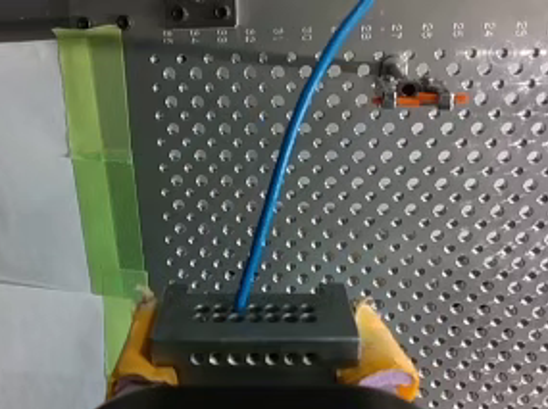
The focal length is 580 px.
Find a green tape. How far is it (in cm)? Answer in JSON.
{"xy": [91, 48], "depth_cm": 42.9}
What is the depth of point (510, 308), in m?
0.46
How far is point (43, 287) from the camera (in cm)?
51.2
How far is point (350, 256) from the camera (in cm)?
46.0
